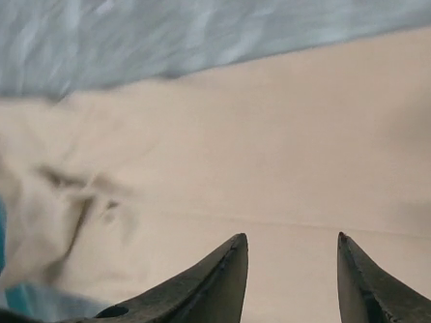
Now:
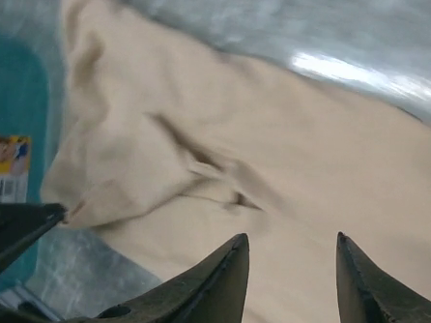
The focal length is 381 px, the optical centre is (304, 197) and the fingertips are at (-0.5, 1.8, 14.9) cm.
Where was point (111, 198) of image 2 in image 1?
[35, 248]
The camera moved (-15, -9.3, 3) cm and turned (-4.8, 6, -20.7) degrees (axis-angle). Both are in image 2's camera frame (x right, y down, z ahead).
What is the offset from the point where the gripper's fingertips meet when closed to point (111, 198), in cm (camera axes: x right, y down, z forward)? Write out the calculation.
Same point in image 1: (35, 248)
Lens distortion: small
Without the rotation = (35, 248) rotated by (4.8, -6, 20.7) degrees = (-25, 105)
Shift in x = -25 − 111 = -136 px
Pixels from centre = -25 − 304 = -329 px
Depth = (focal length × move right − pixels from centre × move ahead) ÷ shift = (381 × (-15) − (-329) × 3) ÷ (-136) = (-5715 − (-987)) ÷ (-136) = -4728 ÷ (-136) = 34.8 cm
Right of the camera ≈ -17.8 cm
Down from the camera ≈ 0.1 cm
From the fingertips = (right, down, depth) − fingertips = (-17.8, 0.1, 34.8) − (-0.5, 1.8, 14.9) = (-17.3, -1.7, 19.9) cm
Is that point where the fingertips would close? no
